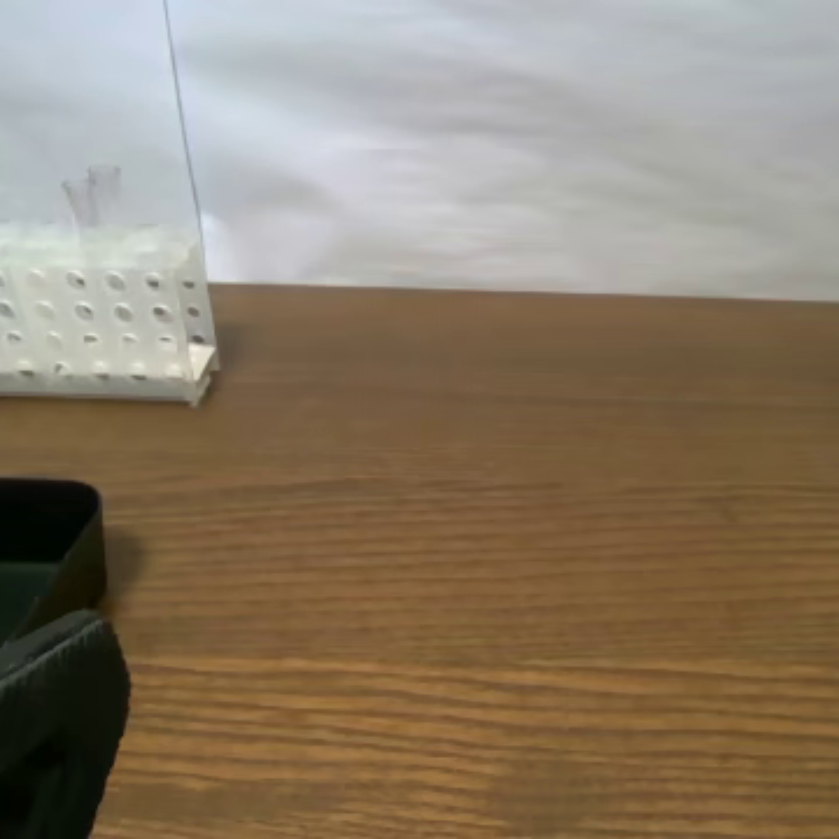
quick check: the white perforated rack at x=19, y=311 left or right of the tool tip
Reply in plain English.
The lateral correction needed for the white perforated rack at x=19, y=311 is to the left.
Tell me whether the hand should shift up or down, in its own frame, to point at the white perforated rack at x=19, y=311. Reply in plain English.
In the gripper's frame, the vertical direction toward the white perforated rack at x=19, y=311 is down.
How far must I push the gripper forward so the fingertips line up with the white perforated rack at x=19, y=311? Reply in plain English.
The fingertips would draw level with the white perforated rack at x=19, y=311 after a forward move of 33.0 centimeters.
